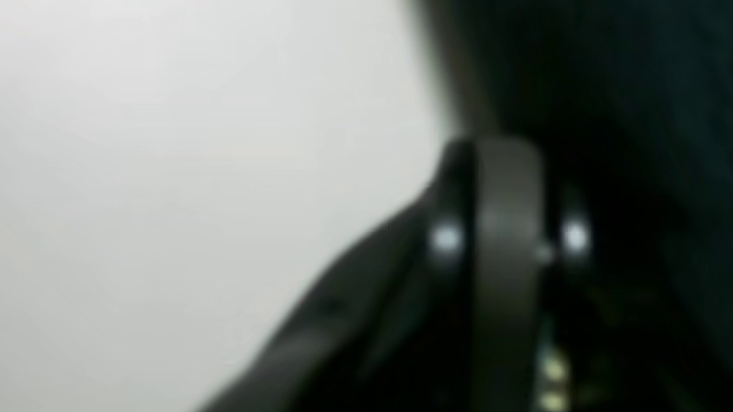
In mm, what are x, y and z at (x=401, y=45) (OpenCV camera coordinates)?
(6, -23, 111)

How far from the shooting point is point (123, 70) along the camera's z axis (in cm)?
10.4

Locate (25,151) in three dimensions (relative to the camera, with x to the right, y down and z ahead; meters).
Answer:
(-0.041, -0.006, 0.102)

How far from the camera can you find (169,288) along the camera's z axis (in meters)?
0.105

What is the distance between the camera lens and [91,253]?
0.103m

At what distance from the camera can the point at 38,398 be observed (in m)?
0.102

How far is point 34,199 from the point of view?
0.102 meters

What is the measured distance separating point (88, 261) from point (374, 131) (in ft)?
0.134

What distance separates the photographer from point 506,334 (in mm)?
92

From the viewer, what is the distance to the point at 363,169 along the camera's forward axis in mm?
110

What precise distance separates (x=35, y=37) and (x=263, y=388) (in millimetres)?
56

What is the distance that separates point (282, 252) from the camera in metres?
0.108

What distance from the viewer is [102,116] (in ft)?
0.340

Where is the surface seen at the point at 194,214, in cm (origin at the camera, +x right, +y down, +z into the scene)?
(-2.2, 0.1, 10.6)
